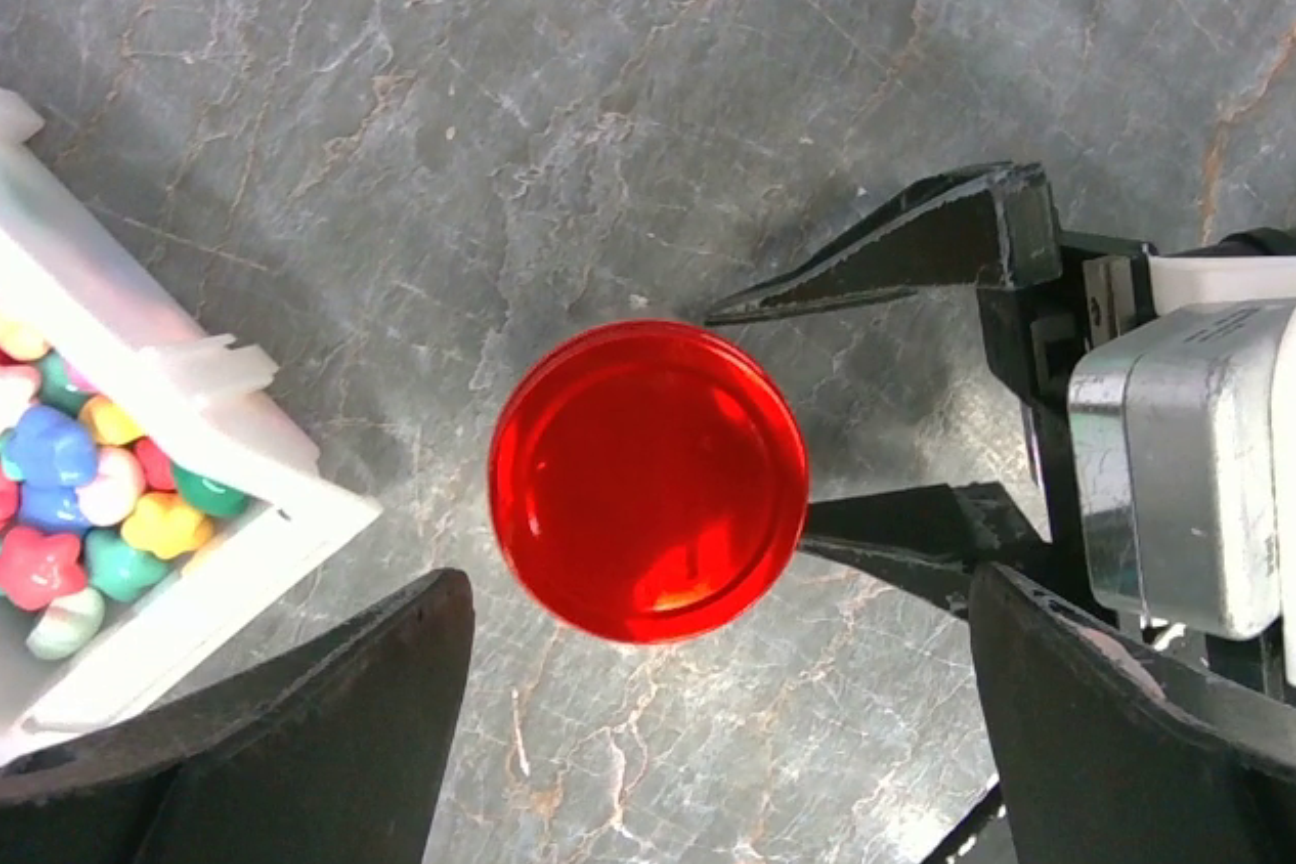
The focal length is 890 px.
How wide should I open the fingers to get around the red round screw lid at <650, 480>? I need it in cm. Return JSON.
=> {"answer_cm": 6.5}
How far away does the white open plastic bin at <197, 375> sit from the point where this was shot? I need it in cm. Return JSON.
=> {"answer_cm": 21.2}
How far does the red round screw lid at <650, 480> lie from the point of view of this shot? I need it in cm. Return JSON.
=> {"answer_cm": 17.9}
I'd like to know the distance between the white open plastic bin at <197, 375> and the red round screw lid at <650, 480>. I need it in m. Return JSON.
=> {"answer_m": 0.119}
